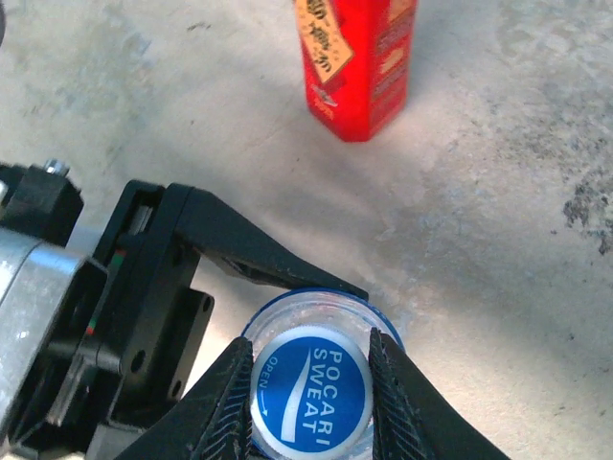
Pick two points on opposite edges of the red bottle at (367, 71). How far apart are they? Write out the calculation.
Actual size: about 6.4 cm
Endpoints: (304, 71), (408, 71)
Apparent size = 408 - 304 = 104 px
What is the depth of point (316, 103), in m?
0.260
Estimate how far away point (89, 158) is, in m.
0.309
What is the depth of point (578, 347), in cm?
22.2
